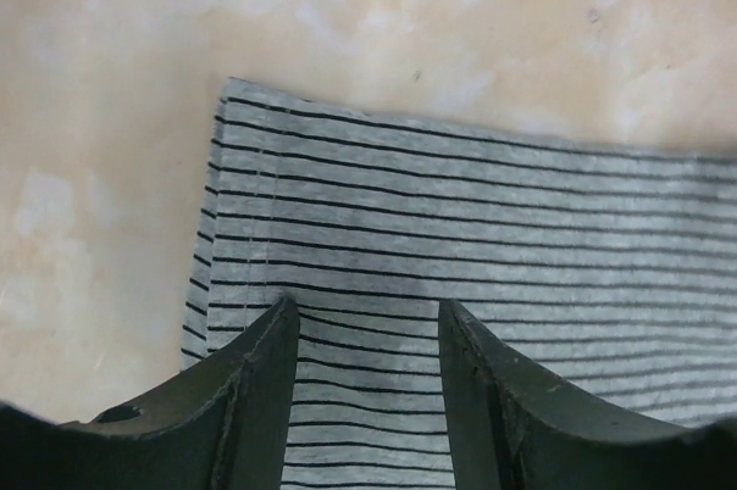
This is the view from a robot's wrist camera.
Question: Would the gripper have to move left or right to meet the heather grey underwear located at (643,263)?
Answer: Right.

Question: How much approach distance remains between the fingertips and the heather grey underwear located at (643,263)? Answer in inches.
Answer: Around 1.2 in.

